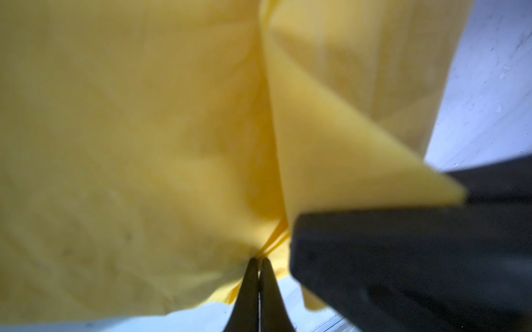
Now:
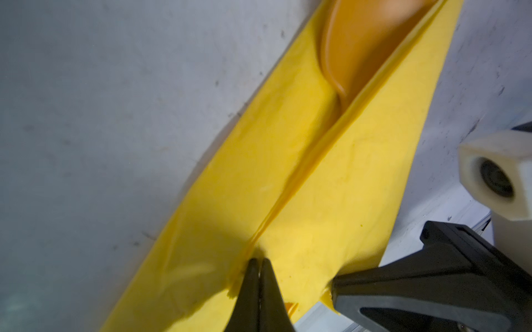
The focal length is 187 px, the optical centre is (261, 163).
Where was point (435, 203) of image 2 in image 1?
[474, 147]
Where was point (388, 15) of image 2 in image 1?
out of view
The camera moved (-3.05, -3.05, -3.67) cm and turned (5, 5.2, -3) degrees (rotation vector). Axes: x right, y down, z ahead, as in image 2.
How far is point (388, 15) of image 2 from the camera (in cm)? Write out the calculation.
Same point in image 1: out of view, so can't triangulate
Depth by eye ≈ 6.4 cm
